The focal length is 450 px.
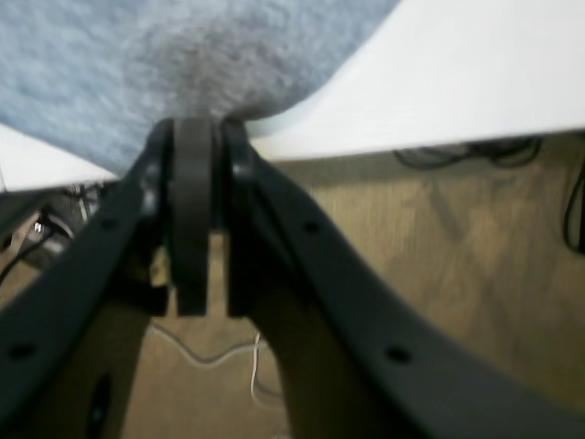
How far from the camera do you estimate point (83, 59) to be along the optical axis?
0.427 ft

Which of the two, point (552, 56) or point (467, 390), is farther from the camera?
point (552, 56)

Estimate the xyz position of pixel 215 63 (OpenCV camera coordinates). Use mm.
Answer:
(-24, -48, 135)

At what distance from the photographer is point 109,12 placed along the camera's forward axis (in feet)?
0.419

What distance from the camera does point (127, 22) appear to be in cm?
12.9

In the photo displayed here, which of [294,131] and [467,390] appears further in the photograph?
[294,131]

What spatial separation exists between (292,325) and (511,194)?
1032 mm

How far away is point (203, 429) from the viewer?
113.4 cm

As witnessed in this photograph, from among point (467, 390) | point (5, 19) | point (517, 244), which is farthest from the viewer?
point (517, 244)

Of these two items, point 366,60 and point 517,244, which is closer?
point 366,60

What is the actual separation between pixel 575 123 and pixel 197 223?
0.139 meters

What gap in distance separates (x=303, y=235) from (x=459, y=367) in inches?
1.25

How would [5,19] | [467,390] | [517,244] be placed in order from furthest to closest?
[517,244] → [5,19] → [467,390]

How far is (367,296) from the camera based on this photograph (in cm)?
7.1

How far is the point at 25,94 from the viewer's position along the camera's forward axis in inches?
5.08

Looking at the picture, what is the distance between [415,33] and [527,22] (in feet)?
0.115

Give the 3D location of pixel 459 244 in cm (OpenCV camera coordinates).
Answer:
(34.0, 4.9, 103.6)

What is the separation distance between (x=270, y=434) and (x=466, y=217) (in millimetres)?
697

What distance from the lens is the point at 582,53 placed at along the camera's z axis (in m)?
0.159

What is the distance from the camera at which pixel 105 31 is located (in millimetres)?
129

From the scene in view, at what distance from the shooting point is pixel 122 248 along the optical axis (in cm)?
7.4

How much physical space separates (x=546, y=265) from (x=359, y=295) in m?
1.143

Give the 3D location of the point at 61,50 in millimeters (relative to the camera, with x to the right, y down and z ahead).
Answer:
(-72, -53, 128)
